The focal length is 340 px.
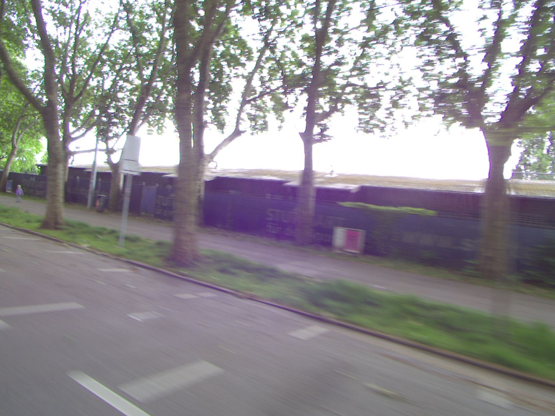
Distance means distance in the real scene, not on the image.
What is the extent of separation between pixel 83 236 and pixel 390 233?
11.9m

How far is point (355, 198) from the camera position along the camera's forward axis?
2005 cm

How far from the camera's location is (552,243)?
1155 cm

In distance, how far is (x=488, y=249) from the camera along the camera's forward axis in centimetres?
1130

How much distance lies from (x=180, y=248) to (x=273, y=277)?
8.47 feet

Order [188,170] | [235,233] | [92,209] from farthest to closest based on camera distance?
1. [92,209]
2. [235,233]
3. [188,170]

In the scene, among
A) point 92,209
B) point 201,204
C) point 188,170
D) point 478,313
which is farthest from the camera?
point 92,209

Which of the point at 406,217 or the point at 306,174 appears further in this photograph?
the point at 306,174

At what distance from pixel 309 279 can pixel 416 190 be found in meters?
11.9

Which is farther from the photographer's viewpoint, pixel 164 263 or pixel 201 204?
pixel 201 204

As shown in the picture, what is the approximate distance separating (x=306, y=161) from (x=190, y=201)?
7148 mm

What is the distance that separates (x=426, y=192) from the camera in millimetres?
18399

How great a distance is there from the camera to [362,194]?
2039cm

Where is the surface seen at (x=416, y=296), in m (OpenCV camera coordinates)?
(3.06, 1.88, 7.47)

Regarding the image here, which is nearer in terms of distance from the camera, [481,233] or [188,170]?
[188,170]

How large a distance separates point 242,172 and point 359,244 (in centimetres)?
1596

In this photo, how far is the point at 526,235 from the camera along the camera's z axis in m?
12.0

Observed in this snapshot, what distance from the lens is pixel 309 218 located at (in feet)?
49.7

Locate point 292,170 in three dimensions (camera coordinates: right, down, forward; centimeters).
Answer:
(121, -296, 2805)

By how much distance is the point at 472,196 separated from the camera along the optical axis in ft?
56.8

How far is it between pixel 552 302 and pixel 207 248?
387 inches

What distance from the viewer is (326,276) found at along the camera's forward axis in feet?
29.2

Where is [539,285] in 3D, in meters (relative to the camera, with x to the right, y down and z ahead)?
(8.86, 2.53, 11.40)
